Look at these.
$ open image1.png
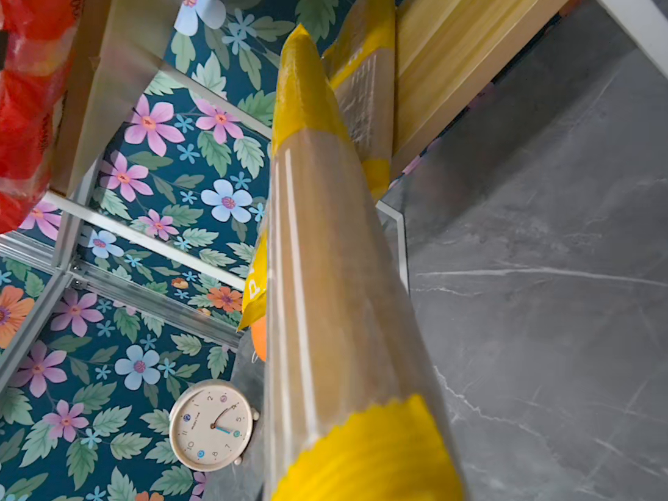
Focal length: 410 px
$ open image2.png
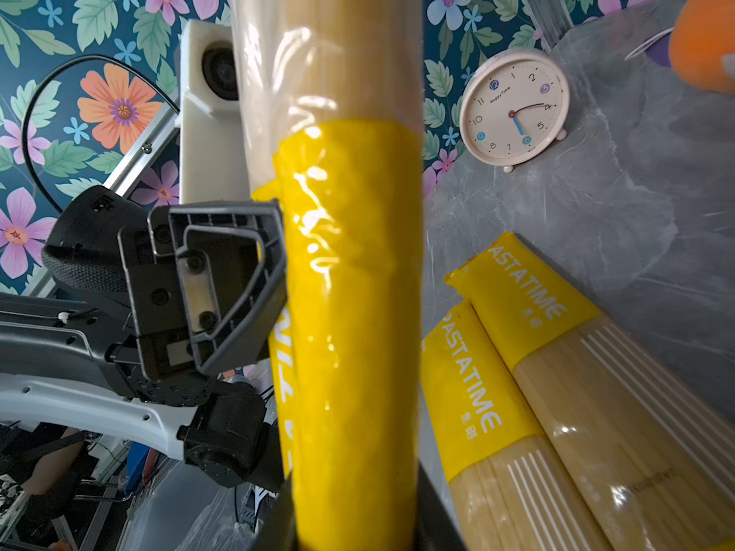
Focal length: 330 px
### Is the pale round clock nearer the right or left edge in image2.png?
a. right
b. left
a. right

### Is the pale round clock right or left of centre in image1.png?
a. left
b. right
a. left

